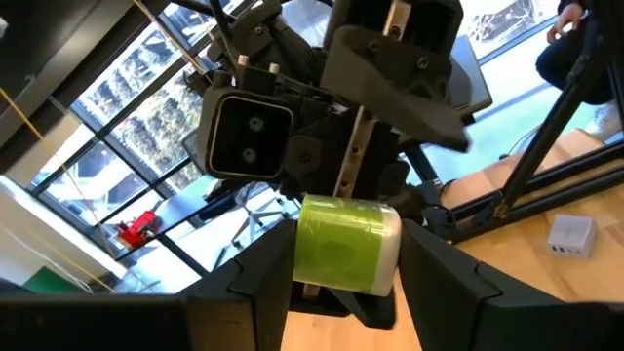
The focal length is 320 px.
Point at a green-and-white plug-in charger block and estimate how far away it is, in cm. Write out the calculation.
Position in the image: (347, 228)
Edge pixels: (340, 289), (353, 200)
Size in pixels = √((353 - 340)² + (289 - 200)²) = 90 px
Actual size ≈ 3.0 cm
Distance from the camera = focal length · actual size / size in pixels = 320 · 3.0 / 90 = 10.7 cm
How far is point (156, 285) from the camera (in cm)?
354.3
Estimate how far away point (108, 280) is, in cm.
451.7
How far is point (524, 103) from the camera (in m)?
2.15
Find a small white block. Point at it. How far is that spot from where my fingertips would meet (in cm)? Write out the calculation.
Where the fingertips would meet: pixel (344, 234), depth ≈ 11.0 cm
Small white block: pixel (572, 230), depth ≈ 44.4 cm
Ahead = object depth - fingertip depth = 44.4 - 11.0 = 33.4 cm
Right of the fingertips ≈ 35.7 cm
Down from the fingertips ≈ 5.5 cm
Straight-line distance = √(ahead² + right² + down²) = √(33.4² + 35.7² + 5.5²) = 49.2 cm
